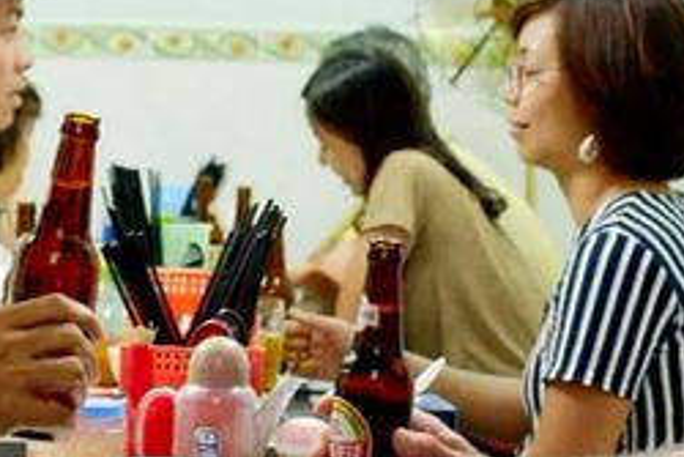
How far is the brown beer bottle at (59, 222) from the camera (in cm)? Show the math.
Endpoints: (70, 113), (61, 296)
Physical size ~ 19.4 cm
Size in the image = sqrt((70 - 61)**2 + (296 - 113)**2) = 183 px
Focal length ~ 1990 px
Depth = focal length * physical size / size in the image = 1990 * 19.4 / 183 = 211.0 cm
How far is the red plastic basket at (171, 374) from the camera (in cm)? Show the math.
Endpoints: (119, 378), (264, 378)
Physical size ~ 15.8 cm
Size in the image = 264 - 119 = 145 px
Depth = focal length * physical size / size in the image = 1990 * 15.8 / 145 = 216.8 cm
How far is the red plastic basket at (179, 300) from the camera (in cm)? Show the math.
Endpoints: (184, 267), (184, 334)
Physical size ~ 9.6 cm
Size in the image = 334 - 267 = 67 px
Depth = focal length * physical size / size in the image = 1990 * 9.6 / 67 = 285.1 cm
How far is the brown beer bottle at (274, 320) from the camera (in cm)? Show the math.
Endpoints: (281, 231), (267, 388)
Physical size ~ 25.0 cm
Size in the image = sqrt((281 - 267)**2 + (388 - 231)**2) = 158 px
Depth = focal length * physical size / size in the image = 1990 * 25.0 / 158 = 314.9 cm
